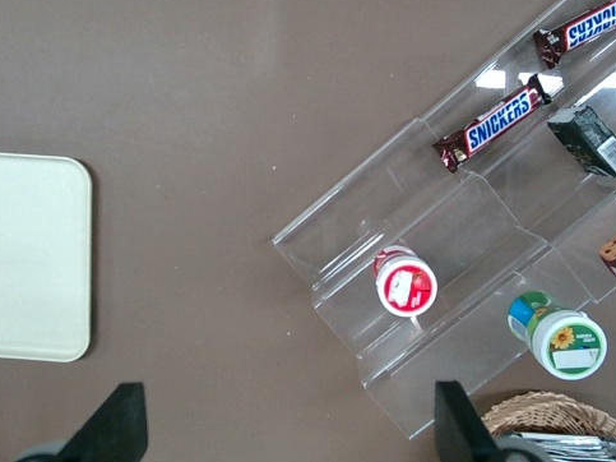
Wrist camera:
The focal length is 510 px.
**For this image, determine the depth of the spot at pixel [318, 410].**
~0.65 m.

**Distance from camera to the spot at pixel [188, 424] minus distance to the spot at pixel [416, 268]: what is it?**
~0.26 m.

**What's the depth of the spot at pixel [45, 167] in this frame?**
~0.62 m.

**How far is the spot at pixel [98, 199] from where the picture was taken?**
~0.63 m.

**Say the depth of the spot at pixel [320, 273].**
~0.61 m.

